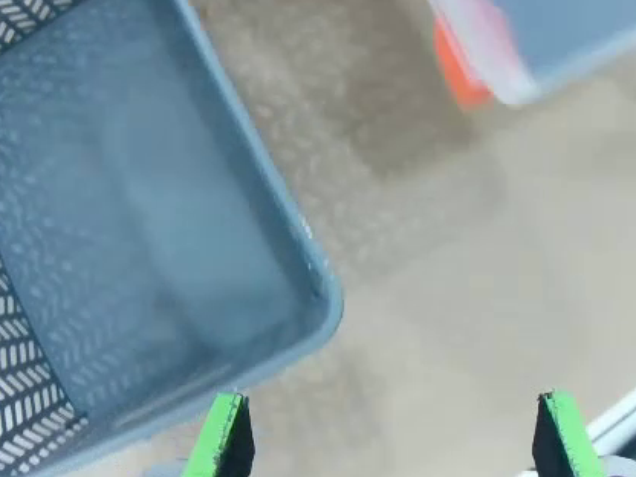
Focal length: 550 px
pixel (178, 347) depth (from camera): 379 mm
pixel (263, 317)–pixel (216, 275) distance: 44 mm
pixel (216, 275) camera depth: 388 mm
